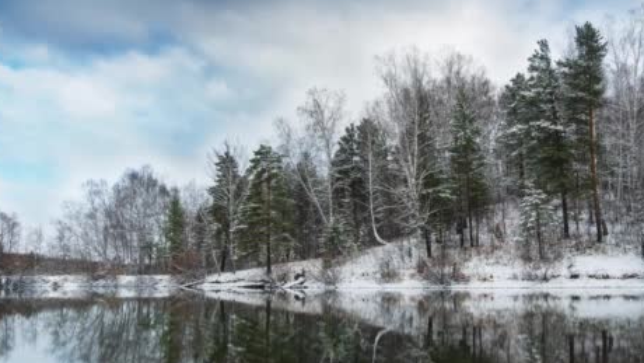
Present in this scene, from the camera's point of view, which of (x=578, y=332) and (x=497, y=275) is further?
(x=497, y=275)

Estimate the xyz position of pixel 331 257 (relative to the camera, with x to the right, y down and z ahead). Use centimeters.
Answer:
(74, 621, 4666)

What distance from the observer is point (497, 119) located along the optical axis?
56073mm

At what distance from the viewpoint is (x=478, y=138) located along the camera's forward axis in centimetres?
4757

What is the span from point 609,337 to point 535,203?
974 inches

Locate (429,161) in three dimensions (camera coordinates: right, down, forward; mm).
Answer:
(8601, -1581, 45567)

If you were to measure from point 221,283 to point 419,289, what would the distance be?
21580 mm

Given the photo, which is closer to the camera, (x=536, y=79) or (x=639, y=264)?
(x=639, y=264)

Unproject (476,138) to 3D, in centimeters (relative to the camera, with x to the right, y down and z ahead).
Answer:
(1221, -343, 4479)

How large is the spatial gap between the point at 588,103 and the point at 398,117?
13.4 m

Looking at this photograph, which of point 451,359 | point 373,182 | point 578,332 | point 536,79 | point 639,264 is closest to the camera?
point 451,359

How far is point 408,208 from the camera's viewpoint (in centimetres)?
4509

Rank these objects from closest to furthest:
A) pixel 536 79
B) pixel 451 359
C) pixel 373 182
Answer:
pixel 451 359 → pixel 536 79 → pixel 373 182

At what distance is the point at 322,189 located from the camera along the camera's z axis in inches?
2098

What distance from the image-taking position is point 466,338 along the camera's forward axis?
48.4ft

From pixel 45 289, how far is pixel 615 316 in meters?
61.3

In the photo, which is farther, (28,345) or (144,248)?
(144,248)

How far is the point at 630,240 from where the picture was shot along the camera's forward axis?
3703 cm

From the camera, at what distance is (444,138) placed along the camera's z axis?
168ft

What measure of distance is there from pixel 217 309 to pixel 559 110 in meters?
27.2

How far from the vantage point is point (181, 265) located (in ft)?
198

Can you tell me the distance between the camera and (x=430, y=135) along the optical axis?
4465 centimetres

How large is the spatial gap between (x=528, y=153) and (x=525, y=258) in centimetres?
797
